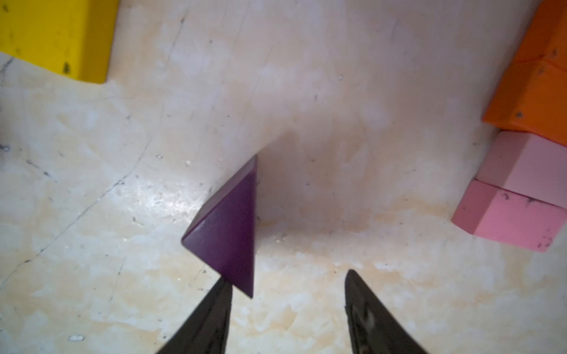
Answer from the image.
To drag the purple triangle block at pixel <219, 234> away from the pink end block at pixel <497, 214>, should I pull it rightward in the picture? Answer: no
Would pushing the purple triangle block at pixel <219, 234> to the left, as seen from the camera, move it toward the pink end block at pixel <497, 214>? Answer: no
